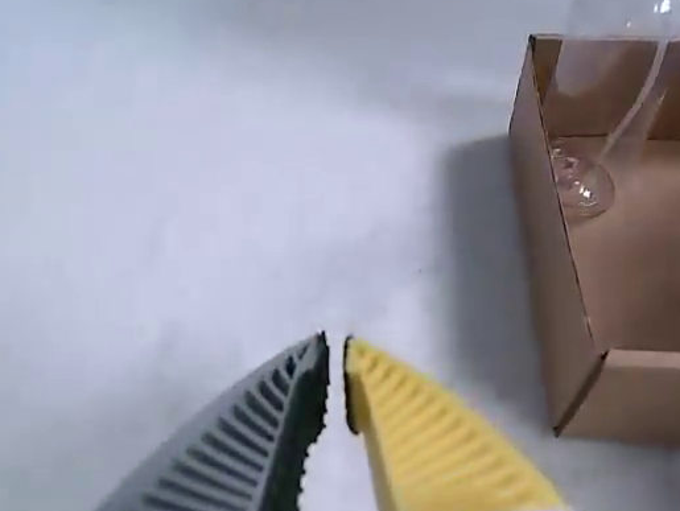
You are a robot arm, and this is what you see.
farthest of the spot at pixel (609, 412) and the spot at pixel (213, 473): the spot at pixel (609, 412)
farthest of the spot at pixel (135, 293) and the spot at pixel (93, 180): the spot at pixel (93, 180)
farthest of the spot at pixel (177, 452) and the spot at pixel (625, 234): the spot at pixel (625, 234)
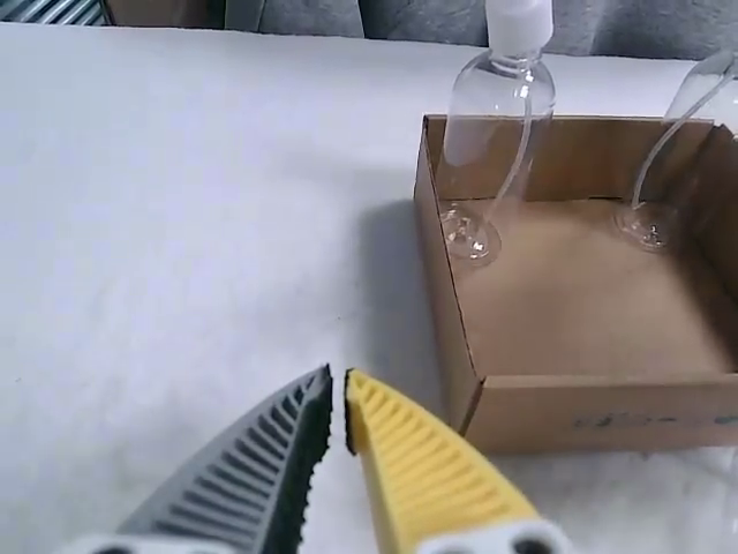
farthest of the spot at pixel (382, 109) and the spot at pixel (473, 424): the spot at pixel (382, 109)
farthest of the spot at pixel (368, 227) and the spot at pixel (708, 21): the spot at pixel (708, 21)
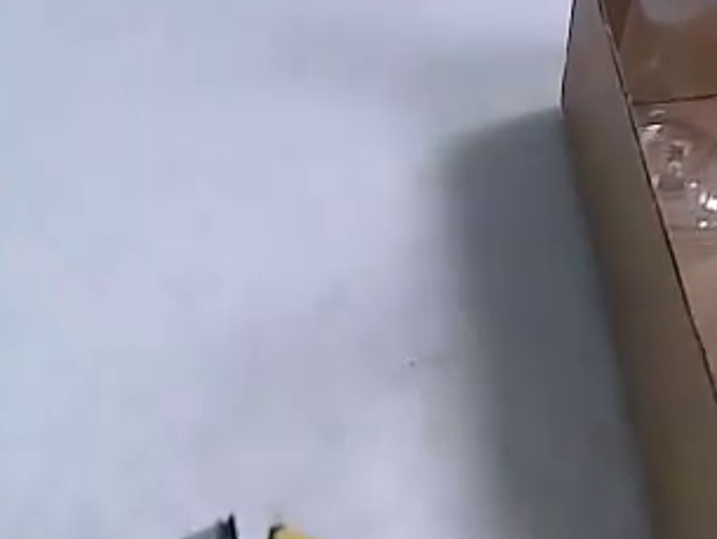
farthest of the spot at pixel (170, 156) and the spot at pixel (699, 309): the spot at pixel (170, 156)
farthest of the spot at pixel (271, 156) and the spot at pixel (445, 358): the spot at pixel (271, 156)
